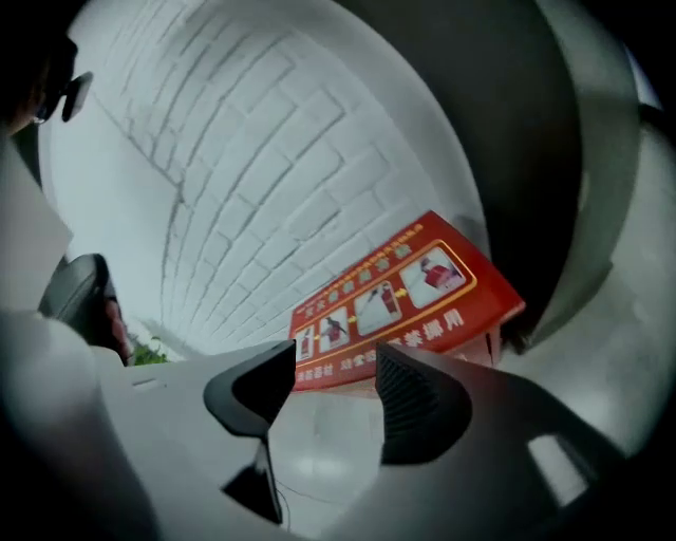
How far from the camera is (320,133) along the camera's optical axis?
21.4 centimetres

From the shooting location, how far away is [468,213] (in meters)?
0.274

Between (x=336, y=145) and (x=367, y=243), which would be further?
(x=367, y=243)

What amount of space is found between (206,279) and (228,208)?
279mm

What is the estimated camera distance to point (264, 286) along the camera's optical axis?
0.435 metres

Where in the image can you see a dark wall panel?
(528, 160)

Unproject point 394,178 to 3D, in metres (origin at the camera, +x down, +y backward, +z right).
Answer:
(-0.164, -0.256, 0.099)

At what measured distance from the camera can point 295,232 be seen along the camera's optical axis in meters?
0.332

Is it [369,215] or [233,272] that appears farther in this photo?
[233,272]

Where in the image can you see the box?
(396, 297)

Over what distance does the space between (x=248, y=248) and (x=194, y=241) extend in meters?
0.169

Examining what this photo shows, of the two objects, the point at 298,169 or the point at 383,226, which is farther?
the point at 383,226

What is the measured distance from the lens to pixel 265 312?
51.2 centimetres

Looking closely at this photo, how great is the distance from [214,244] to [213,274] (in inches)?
4.57

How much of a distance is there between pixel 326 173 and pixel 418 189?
17.3cm

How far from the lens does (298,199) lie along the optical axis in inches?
11.28

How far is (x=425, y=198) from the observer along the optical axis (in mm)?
273

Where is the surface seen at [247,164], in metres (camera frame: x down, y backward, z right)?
(-0.194, -0.240, -0.170)

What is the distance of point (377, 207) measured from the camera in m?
0.293
